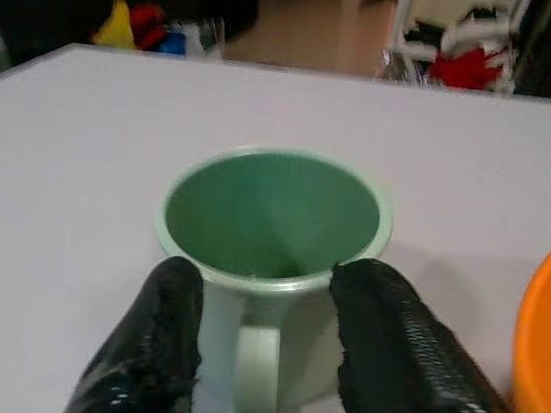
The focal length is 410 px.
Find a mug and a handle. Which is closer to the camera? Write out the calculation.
Mug: at (265, 218), depth ≈ 20.2 cm
Handle: at (258, 342), depth ≈ 12.2 cm
Compare the depths: 12.2 < 20.2
Closer: handle
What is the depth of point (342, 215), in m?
0.179
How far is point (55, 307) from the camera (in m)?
0.203
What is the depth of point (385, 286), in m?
0.079
